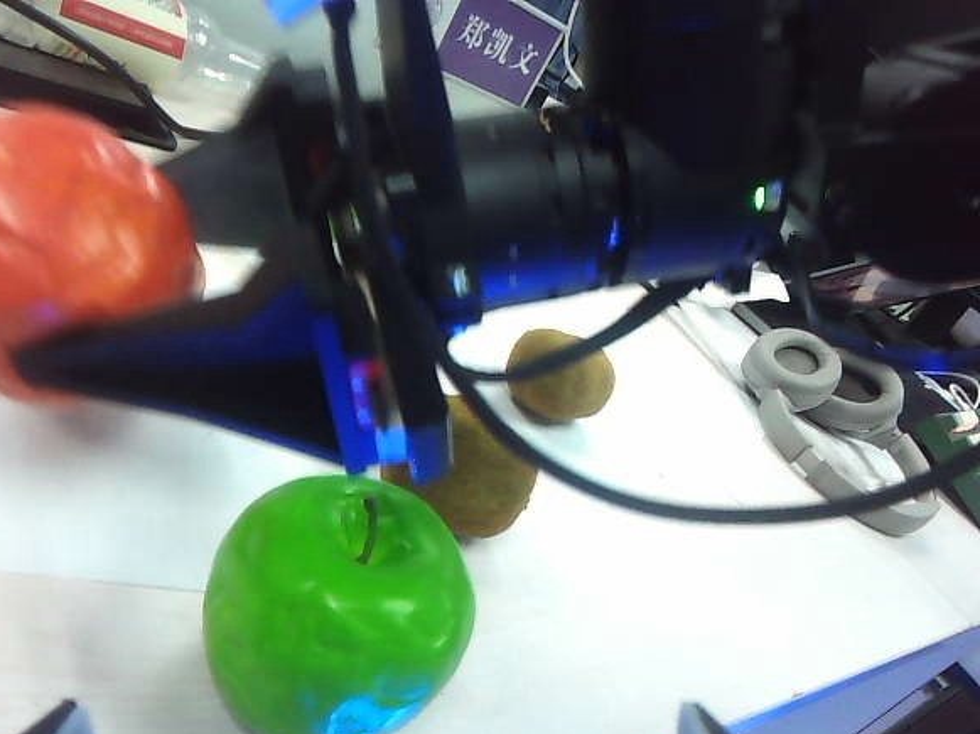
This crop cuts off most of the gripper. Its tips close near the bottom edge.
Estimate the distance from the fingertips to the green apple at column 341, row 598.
The gap is 11.4 cm.
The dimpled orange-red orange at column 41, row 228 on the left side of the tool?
Yes
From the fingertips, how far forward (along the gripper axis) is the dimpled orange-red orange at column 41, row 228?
10.7 cm from the fingertips.
